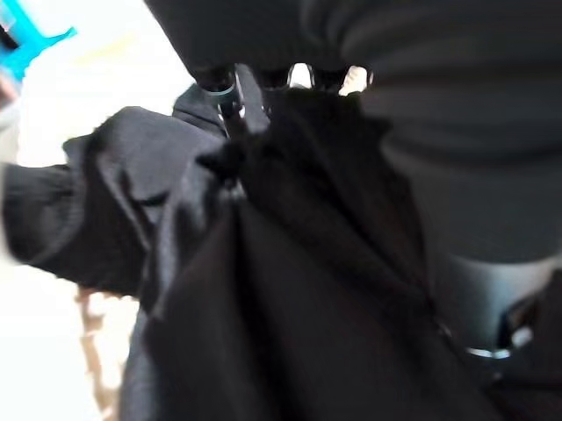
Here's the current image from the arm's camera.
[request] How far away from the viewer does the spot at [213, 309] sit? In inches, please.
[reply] 4 inches
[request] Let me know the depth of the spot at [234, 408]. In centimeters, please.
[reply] 8 centimeters
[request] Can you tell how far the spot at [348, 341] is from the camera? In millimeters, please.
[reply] 89 millimeters
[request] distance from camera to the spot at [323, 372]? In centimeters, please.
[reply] 8 centimeters
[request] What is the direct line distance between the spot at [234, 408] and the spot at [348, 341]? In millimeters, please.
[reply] 39 millimeters
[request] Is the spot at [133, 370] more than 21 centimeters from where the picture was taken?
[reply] no
